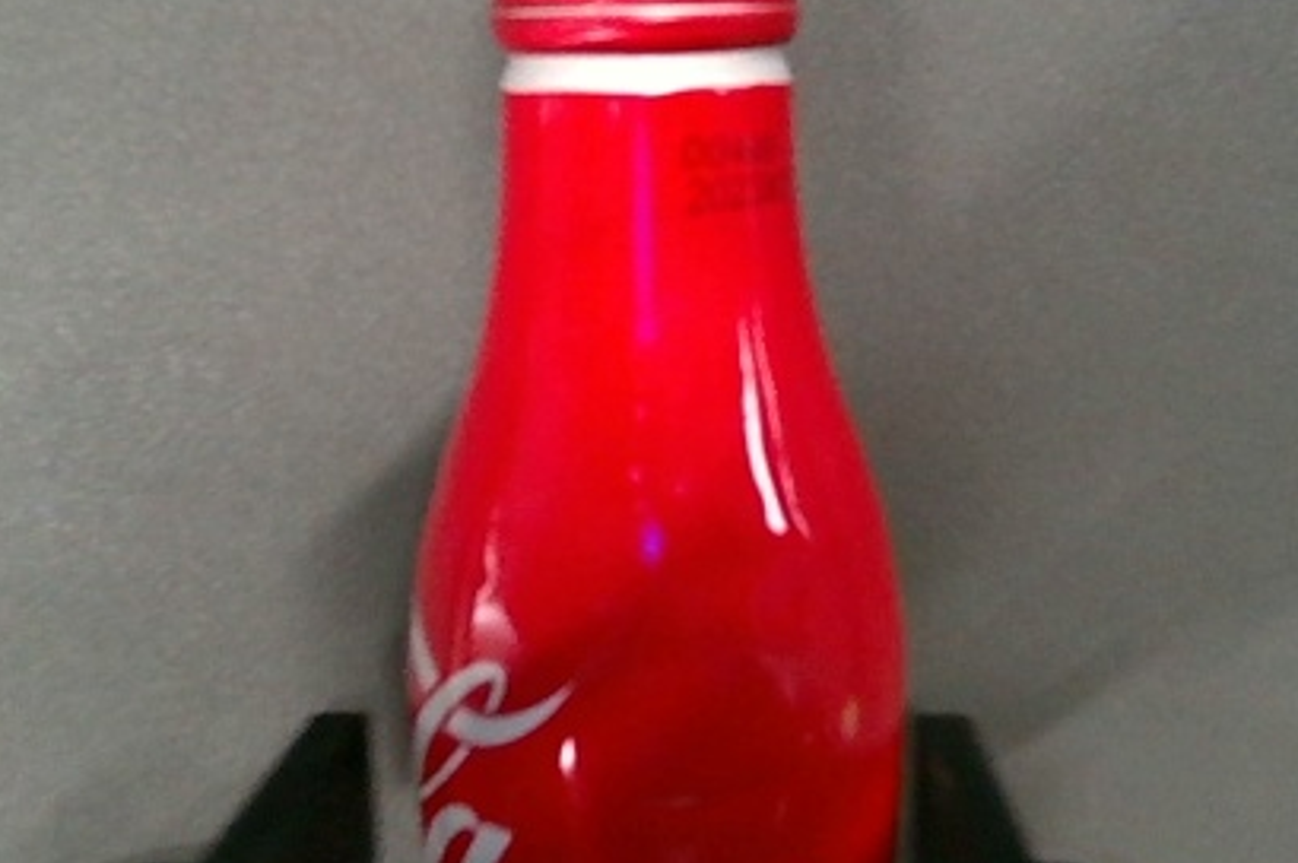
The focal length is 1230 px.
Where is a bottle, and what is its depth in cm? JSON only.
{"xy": [652, 531], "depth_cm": 10.7}
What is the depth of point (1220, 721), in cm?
16.4
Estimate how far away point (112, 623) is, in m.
0.148
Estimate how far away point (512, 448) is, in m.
0.110
